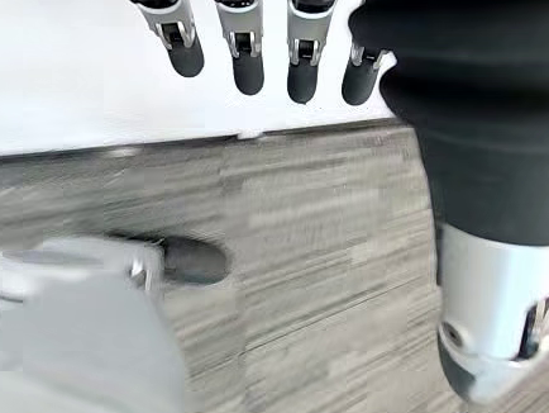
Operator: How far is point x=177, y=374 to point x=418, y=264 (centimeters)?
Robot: 68.4 cm
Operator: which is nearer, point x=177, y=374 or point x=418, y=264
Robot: Point x=177, y=374
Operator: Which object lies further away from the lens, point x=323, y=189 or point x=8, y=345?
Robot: Point x=323, y=189
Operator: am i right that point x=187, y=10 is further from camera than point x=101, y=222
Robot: No
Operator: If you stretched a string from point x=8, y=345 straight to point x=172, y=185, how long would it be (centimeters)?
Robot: 39.2 cm
